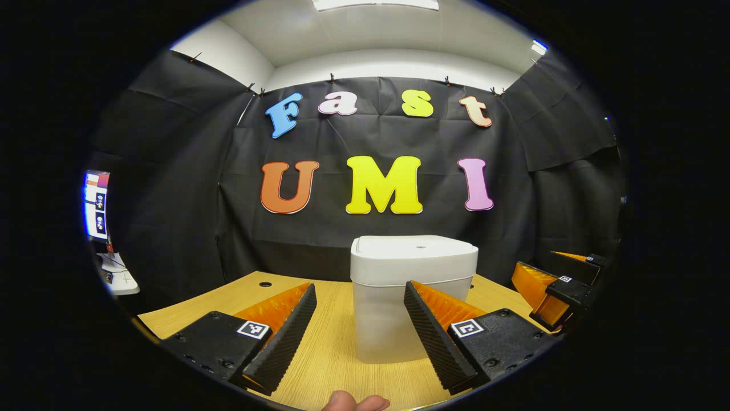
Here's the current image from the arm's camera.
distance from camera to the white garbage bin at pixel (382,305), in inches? 8.4 inches
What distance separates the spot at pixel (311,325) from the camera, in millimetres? 370 millimetres
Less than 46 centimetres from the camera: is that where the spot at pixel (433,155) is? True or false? false
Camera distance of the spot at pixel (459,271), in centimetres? 21.4 centimetres
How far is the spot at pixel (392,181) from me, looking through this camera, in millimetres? 803 millimetres
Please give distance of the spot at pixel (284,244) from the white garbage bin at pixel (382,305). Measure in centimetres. 65.1 centimetres
